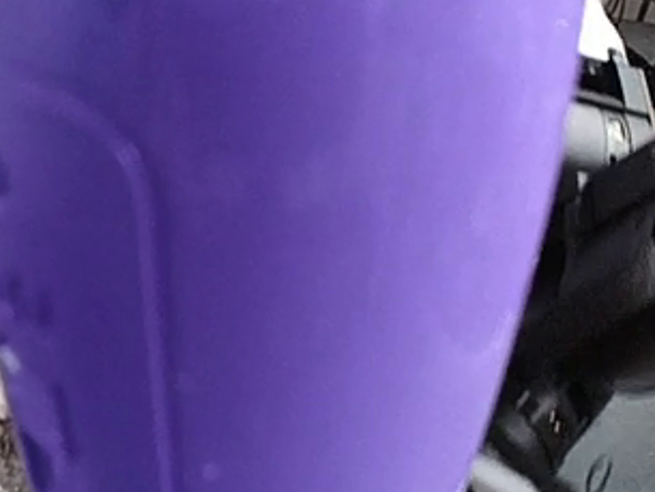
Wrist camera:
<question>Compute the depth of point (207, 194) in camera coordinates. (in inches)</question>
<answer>~1.6 in.</answer>
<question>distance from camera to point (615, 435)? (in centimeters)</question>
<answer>~61.5 cm.</answer>
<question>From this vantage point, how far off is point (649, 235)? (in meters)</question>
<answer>~0.185 m.</answer>
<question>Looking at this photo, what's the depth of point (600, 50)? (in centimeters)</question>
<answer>~28.8 cm.</answer>
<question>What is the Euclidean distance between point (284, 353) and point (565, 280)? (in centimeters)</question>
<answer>~19.4 cm.</answer>
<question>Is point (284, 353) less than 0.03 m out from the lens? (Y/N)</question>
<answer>N.</answer>
